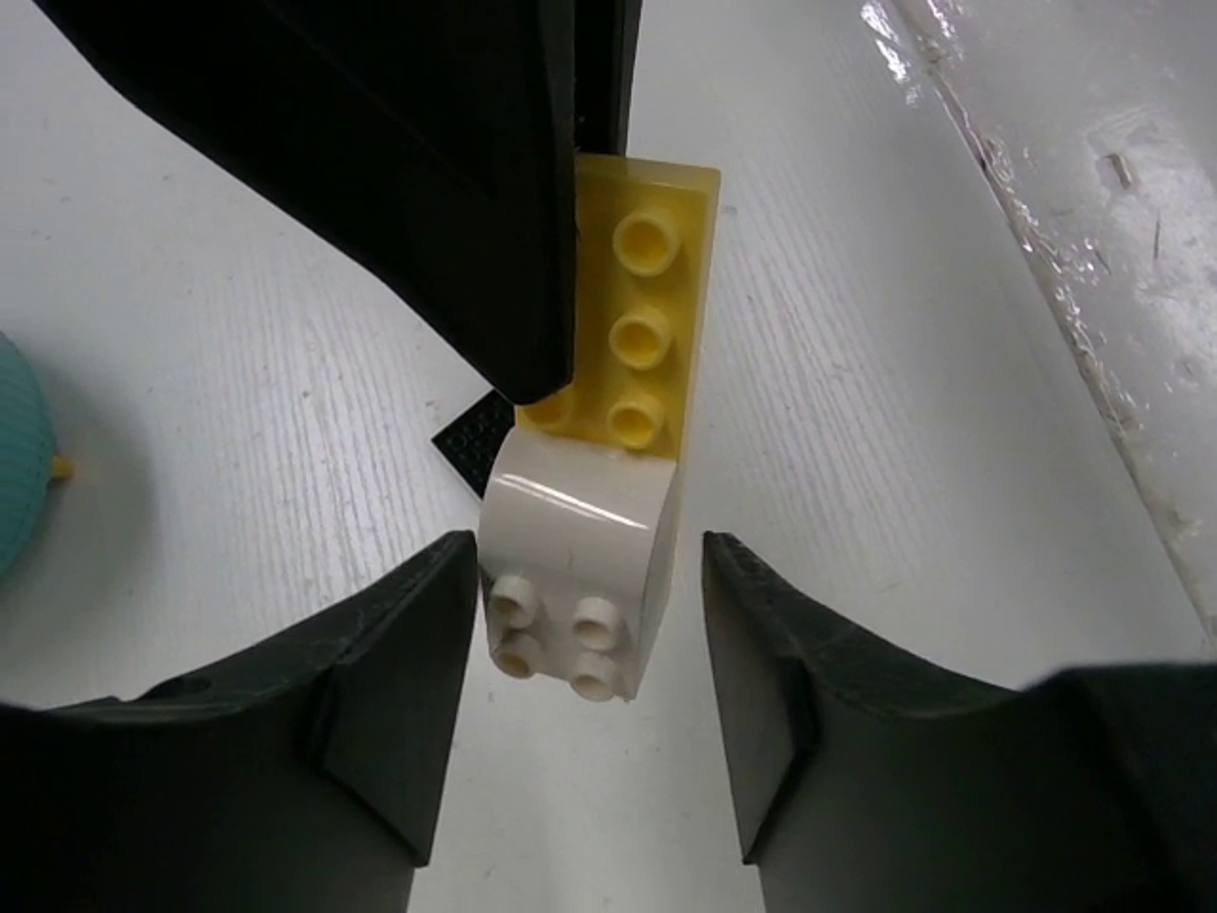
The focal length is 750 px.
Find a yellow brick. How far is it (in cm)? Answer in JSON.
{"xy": [643, 210], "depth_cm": 10.7}
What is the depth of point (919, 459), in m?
0.293
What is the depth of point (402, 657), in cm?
10.2
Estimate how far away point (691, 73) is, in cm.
34.2
